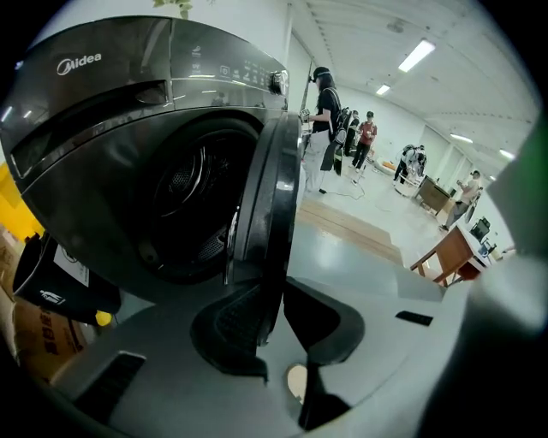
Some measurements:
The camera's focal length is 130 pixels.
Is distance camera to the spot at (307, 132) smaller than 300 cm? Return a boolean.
True
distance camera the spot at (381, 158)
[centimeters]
It's roughly 391.2 cm from the lens.
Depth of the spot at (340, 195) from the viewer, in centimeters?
Roughly 195.2 cm.
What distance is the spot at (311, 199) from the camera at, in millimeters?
The depth is 1651 mm.
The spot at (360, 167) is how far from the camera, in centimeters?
Approximately 307.2 cm.
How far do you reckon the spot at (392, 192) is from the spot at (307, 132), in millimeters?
Around 2785 mm.
